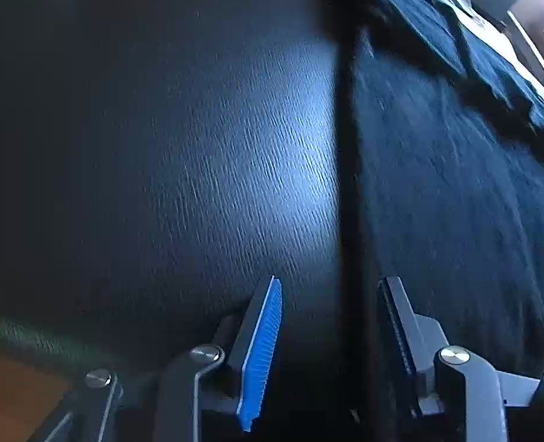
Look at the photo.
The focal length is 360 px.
<question>What's the distance from my viewpoint to point (310, 106), in mm? Just the number.</question>
<answer>185</answer>
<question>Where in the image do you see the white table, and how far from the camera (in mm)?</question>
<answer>Can't see any white table.</answer>
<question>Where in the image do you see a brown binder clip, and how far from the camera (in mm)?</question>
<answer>No brown binder clip visible.</answer>
<question>I want to know how far point (338, 147) is from the camera. [mm] Just the number.</question>
<answer>181</answer>
<question>Find a black table and give the pixel.</question>
<answer>(100, 131)</answer>
